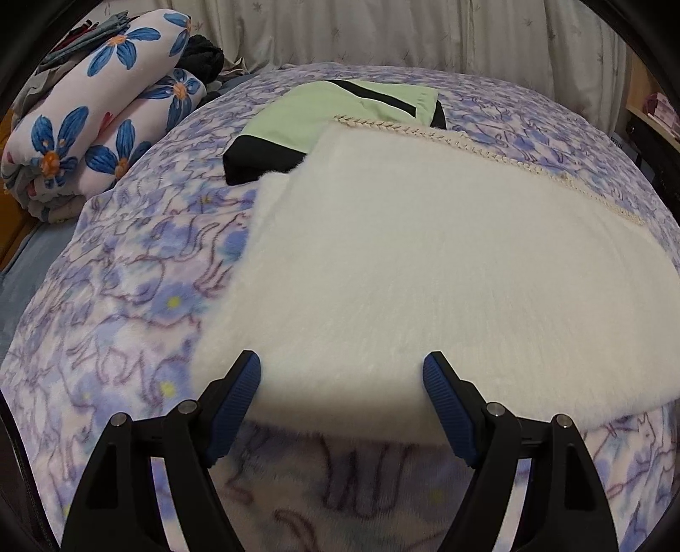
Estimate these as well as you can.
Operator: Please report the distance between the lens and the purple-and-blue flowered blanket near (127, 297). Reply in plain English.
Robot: About 18.7 cm.
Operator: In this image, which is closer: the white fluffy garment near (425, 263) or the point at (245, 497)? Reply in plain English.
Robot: The point at (245, 497).
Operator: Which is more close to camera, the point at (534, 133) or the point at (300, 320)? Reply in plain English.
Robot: The point at (300, 320) is closest.
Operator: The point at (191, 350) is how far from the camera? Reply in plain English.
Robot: The camera is 15.7 cm from the point at (191, 350).
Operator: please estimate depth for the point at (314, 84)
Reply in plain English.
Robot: I'd estimate 38.6 cm.
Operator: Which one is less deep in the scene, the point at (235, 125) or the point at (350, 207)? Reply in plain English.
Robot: The point at (350, 207), it seems.
